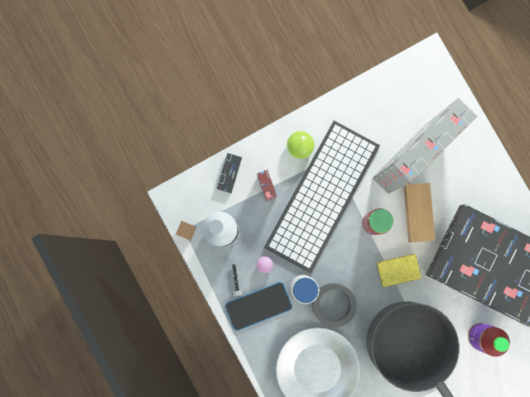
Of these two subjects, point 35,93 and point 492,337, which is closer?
point 492,337

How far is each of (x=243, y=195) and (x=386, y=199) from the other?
0.352m

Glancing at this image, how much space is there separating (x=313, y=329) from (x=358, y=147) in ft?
1.494

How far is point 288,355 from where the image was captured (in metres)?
1.819

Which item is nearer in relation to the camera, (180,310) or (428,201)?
(428,201)

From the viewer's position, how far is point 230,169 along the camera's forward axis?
1.845 m

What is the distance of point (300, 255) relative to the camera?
6.014 feet

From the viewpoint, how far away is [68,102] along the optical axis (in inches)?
102.12

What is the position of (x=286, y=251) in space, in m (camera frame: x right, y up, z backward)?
(0.051, -0.129, -1.834)

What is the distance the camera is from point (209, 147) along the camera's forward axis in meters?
2.582

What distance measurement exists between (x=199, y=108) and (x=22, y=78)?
0.615 meters

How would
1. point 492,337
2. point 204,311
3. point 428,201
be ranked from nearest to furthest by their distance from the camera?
point 492,337
point 428,201
point 204,311

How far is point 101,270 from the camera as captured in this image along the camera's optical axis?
211.0 cm

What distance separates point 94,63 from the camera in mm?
2604

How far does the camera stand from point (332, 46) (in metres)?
2.608

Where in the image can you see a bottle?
[220, 229]

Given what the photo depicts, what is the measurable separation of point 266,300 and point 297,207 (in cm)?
23.9

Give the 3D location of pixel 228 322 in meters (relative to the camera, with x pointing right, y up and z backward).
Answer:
(-0.089, -0.301, -1.838)
